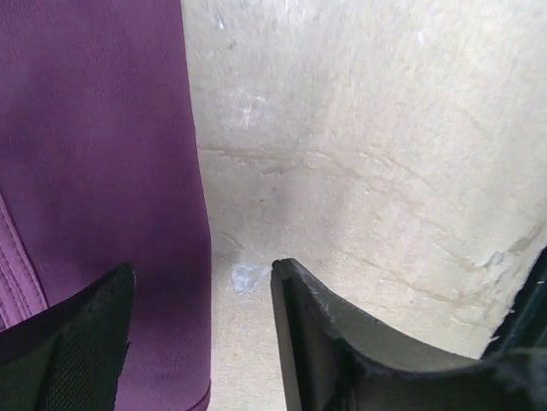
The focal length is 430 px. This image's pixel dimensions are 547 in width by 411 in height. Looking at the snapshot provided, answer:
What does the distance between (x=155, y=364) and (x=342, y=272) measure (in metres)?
0.090

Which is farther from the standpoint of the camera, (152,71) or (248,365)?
(248,365)

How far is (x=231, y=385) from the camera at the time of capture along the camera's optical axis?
20.2cm

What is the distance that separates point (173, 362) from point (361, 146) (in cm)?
11.5

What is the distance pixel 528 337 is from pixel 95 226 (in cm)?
27.3

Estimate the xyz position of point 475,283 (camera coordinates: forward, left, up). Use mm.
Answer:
(245, -109, -42)

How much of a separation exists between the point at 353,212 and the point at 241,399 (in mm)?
107

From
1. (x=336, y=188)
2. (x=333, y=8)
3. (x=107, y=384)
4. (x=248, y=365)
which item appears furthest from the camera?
(x=248, y=365)

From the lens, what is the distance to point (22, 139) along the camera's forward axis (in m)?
0.118

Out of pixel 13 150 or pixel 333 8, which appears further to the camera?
pixel 333 8

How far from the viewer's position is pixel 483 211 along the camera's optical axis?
22.0 centimetres

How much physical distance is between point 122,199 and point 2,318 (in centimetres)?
5.8

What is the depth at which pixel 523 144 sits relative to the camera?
0.688 ft

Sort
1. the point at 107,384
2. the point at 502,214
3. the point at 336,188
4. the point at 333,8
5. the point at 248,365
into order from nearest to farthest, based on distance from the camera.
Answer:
the point at 107,384
the point at 333,8
the point at 336,188
the point at 248,365
the point at 502,214

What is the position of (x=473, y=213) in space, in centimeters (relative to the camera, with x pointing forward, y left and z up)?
(21.7, -9.7, -0.4)

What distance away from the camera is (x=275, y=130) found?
0.152 meters

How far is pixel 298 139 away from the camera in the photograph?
15.7cm

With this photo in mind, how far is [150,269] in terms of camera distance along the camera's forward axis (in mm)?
150

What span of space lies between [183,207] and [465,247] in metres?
0.153

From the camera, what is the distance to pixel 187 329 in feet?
0.554

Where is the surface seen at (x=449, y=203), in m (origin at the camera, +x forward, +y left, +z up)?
(0.207, -0.081, 0.001)

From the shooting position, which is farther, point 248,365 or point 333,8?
point 248,365

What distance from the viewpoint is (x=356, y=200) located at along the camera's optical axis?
182mm
